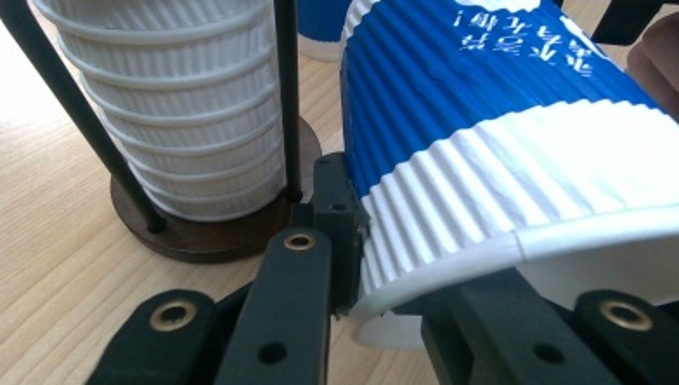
Operator: How far is the cup near 508,139 from where the picture was taken?
Robot: Around 2.7 inches
